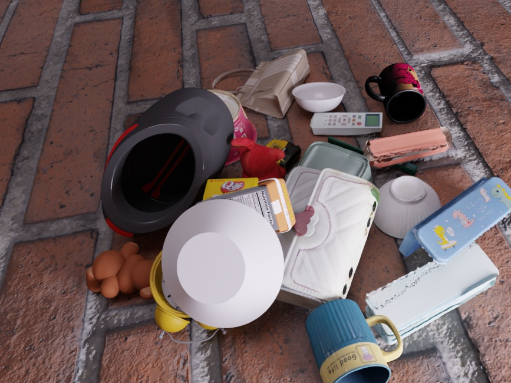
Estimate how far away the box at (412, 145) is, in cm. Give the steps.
Endpoints: (364, 155), (451, 136)
Real size ≈ 16.3 cm
Size in the image = √((451 − 364)² + (155 − 136)²) = 89 px
Focal length ≈ 540 px
Depth = focal length × real size ÷ size in the image = 540 × 16.3 ÷ 89 = 98.9 cm
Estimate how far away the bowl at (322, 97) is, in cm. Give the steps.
Endpoints: (291, 92), (345, 90)
Real size ≈ 11.3 cm
Size in the image = √((345 − 291)² + (92 − 90)²) = 54 px
Depth = focal length × real size ÷ size in the image = 540 × 11.3 ÷ 54 = 113.0 cm
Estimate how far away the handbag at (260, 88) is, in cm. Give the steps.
Endpoints: (212, 88), (308, 58)
Real size ≈ 22.0 cm
Size in the image = √((308 − 212)² + (88 − 58)²) = 101 px
Depth = focal length × real size ÷ size in the image = 540 × 22.0 ÷ 101 = 117.6 cm
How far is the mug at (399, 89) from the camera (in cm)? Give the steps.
Endpoints: (383, 69), (413, 121)
Real size ≈ 12.2 cm
Size in the image = √((413 − 383)² + (121 − 69)²) = 60 px
Depth = focal length × real size ÷ size in the image = 540 × 12.2 ÷ 60 = 109.8 cm
